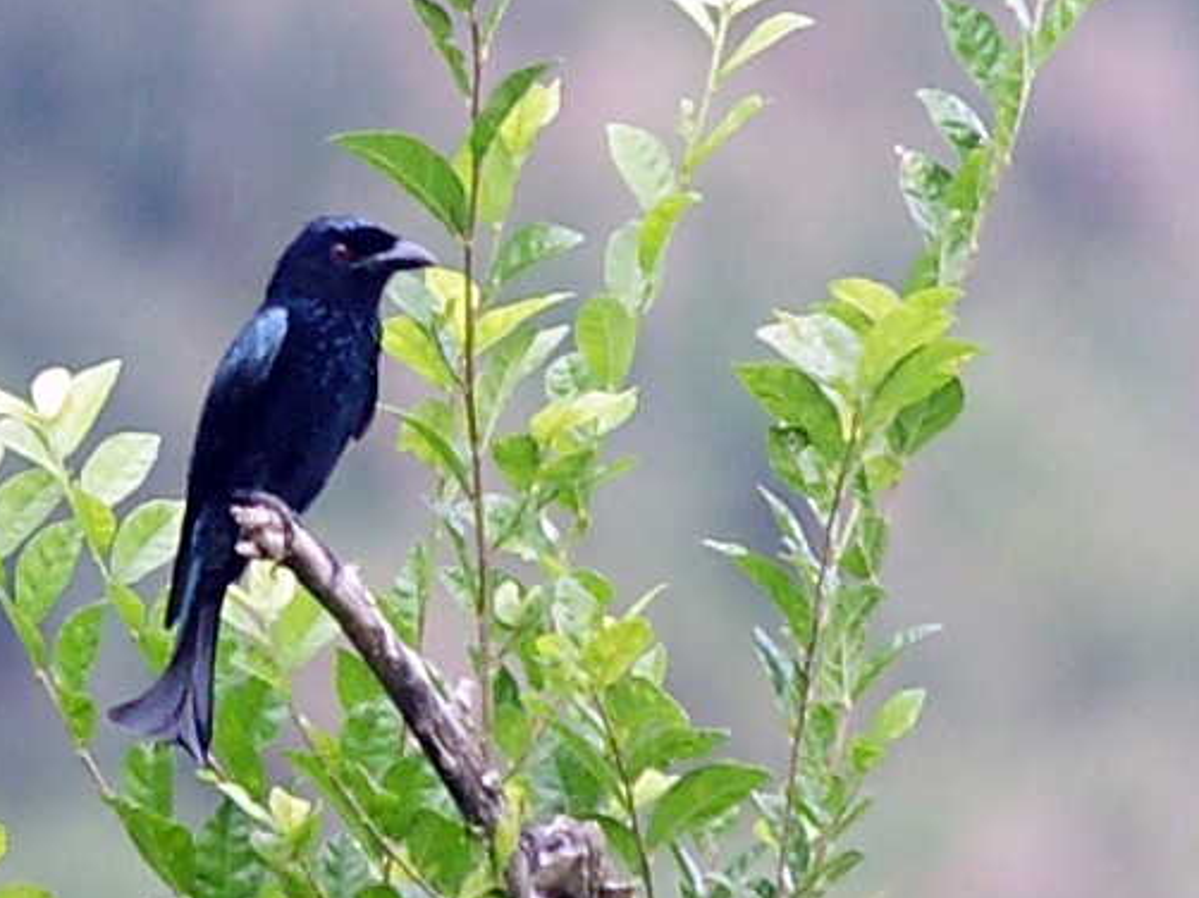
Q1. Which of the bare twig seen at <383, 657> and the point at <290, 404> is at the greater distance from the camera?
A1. point at <290, 404>

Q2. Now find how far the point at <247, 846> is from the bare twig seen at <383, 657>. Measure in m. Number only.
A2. 0.09

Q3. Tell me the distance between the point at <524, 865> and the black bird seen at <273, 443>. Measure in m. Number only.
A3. 0.60

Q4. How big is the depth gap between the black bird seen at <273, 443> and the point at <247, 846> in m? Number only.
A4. 0.56

